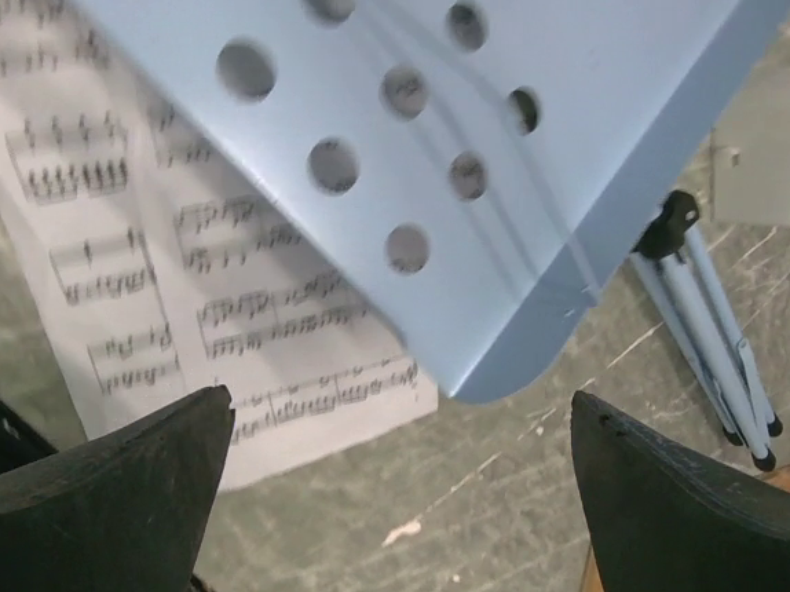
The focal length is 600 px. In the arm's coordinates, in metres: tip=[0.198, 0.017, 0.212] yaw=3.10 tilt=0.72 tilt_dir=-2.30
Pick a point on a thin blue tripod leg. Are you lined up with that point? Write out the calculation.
Thin blue tripod leg: pixel (644, 267)
Spot straight below the gripper: (228, 251)
Gap right in the image ≈ 0.293 m
Gap up in the image ≈ -0.036 m
Image right, in the arm's axes = (cos(yaw), sin(yaw)) = (cos(3.10), sin(3.10)) = (-0.999, 0.042)
Image up, in the arm's axes = (-sin(yaw), cos(yaw)) = (-0.042, -0.999)
Move = gap right × image right + gap up × image up = 0.293 × (-0.999, 0.042) + (-0.036) × (-0.042, -0.999) = (-0.291, 0.048) m
New position = tip + move = (0.198, 0.017) + (-0.291, 0.048) = (-0.093, 0.065) m
Distance to move = √((-0.291)² + 0.048²) = 0.295 m
Lined up (within 0.02 m)? 0.295 ≥ 0.02, so no
